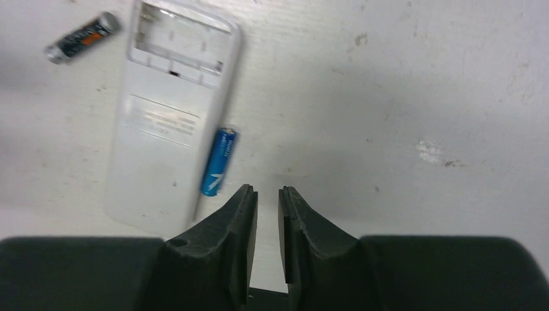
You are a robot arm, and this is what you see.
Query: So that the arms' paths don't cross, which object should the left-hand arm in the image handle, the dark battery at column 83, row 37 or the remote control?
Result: The dark battery
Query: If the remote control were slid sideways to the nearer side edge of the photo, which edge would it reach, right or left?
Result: Left
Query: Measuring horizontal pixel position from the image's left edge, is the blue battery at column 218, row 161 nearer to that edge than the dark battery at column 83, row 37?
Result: No
